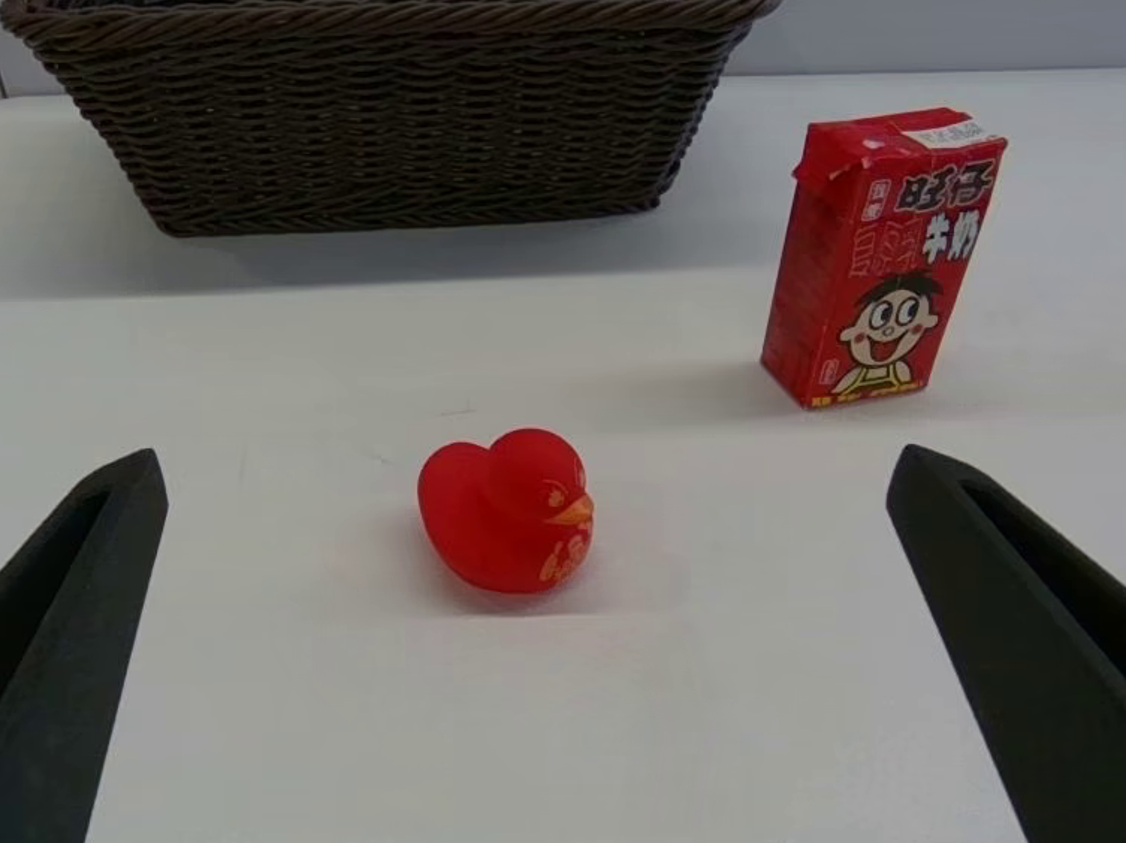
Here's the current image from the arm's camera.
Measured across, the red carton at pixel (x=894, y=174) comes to 55 mm.
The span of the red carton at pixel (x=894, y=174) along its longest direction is 92 mm.
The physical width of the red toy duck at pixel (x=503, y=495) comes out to 44 mm.
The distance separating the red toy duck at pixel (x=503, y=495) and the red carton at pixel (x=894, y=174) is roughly 147 mm.
